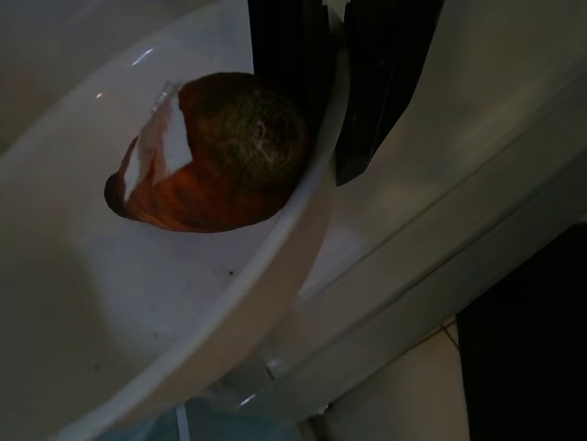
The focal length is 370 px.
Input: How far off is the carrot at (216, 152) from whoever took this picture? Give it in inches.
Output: The camera is 2.3 in from the carrot at (216, 152).
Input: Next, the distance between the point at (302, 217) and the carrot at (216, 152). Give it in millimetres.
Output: approx 18 mm
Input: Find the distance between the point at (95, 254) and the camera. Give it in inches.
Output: 5.8 in.
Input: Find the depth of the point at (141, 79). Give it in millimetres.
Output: Looks like 149 mm.
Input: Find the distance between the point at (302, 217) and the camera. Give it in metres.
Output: Estimated at 0.064 m.
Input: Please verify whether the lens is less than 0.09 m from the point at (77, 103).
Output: no
